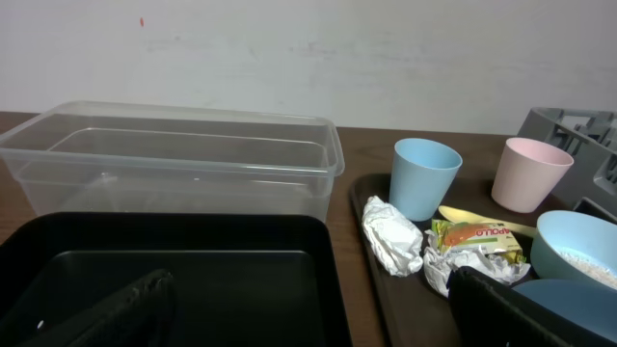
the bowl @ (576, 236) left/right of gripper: Right.
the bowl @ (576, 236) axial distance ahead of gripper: 210 millimeters.
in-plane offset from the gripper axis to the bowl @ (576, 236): Right: 298 millimeters, then down: 143 millimeters.
